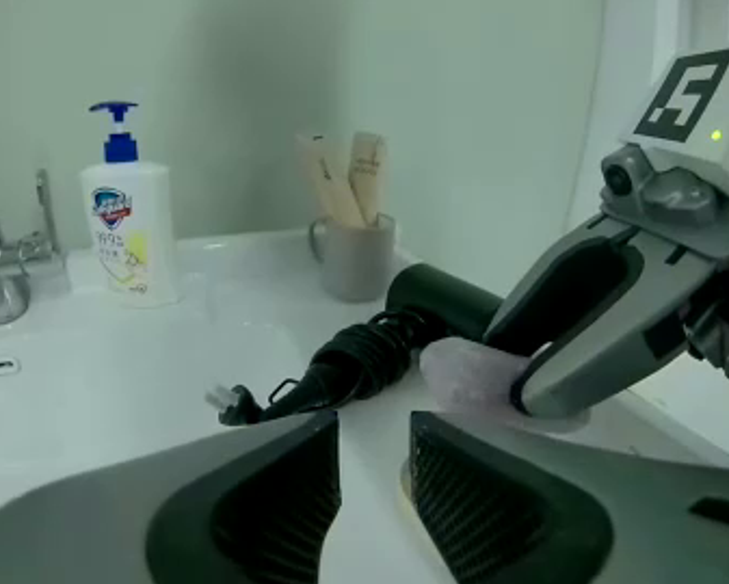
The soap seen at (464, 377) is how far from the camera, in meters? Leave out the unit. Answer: 0.147
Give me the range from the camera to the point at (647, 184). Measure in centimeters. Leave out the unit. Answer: 12.4
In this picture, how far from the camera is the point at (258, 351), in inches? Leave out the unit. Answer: 11.7
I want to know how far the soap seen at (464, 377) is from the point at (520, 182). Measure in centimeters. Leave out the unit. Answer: 82.5
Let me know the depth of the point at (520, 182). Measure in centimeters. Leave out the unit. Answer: 80.1
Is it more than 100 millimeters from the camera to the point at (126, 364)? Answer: yes
